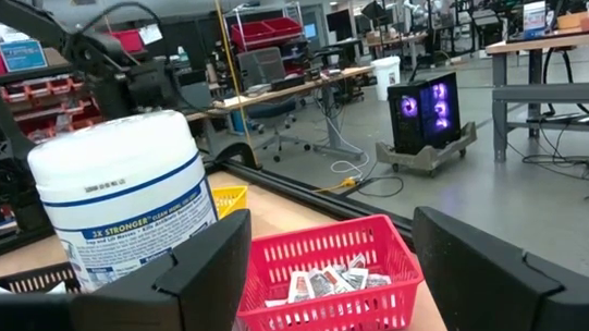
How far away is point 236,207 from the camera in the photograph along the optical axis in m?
0.501

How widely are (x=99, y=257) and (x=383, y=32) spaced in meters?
4.924

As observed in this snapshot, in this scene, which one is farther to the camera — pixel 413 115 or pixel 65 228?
pixel 413 115

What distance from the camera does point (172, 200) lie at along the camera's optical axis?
188mm

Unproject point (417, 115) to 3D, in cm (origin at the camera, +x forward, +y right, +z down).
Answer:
(225.5, 79.1, -31.9)

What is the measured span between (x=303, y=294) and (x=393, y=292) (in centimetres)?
9.1

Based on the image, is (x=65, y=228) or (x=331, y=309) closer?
(x=65, y=228)

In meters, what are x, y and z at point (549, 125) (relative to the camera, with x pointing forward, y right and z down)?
(2.082, 1.526, -0.238)

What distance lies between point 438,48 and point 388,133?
221.4 cm

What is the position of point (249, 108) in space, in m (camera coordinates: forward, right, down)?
(2.653, -0.337, -0.431)

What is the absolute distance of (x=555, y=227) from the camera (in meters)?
1.539

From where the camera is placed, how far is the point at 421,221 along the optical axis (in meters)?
0.100

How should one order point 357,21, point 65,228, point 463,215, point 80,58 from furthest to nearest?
point 357,21 → point 463,215 → point 80,58 → point 65,228

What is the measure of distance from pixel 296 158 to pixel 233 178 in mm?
2393

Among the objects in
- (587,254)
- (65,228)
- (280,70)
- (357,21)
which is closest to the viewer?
(65,228)

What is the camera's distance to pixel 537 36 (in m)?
1.758

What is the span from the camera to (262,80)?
2.773 metres

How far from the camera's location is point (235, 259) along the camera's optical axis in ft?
0.288

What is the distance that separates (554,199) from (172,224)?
2.068m

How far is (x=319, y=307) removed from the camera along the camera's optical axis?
0.921ft

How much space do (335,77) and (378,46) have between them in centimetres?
237.1

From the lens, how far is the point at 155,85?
22.24 inches

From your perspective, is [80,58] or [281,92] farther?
[281,92]
